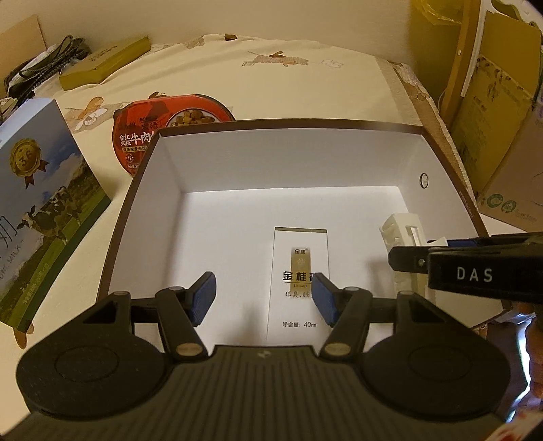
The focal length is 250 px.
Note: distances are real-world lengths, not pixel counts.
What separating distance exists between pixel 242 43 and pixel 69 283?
92.1cm

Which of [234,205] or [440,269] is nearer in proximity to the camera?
[440,269]

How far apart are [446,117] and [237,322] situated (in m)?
0.669

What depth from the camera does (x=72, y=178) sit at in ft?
0.911

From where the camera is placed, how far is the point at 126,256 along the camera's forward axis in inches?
7.97

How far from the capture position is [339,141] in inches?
11.59

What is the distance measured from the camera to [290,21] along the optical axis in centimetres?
74.1

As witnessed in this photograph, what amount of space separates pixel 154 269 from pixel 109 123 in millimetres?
470

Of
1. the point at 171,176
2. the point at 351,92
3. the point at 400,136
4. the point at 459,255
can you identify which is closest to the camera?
the point at 459,255

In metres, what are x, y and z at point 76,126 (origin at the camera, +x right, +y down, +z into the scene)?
(-0.527, -0.252, 0.538)

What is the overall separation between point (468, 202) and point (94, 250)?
1.587 ft

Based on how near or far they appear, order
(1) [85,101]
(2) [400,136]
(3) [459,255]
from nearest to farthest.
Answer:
1. (3) [459,255]
2. (2) [400,136]
3. (1) [85,101]

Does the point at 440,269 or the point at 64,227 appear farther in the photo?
the point at 64,227

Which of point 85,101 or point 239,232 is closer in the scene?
point 239,232

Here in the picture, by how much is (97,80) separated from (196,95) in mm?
746

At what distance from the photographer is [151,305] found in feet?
0.287

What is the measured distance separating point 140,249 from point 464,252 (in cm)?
25.9

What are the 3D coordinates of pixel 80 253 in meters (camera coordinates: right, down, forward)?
(-0.277, 0.057, 0.309)

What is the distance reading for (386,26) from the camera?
639 millimetres

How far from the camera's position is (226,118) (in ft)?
1.064

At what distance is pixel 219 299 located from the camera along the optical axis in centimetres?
27.5

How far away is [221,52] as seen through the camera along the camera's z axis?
0.735m

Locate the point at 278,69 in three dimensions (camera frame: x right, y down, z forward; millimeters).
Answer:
(42, -420, 641)
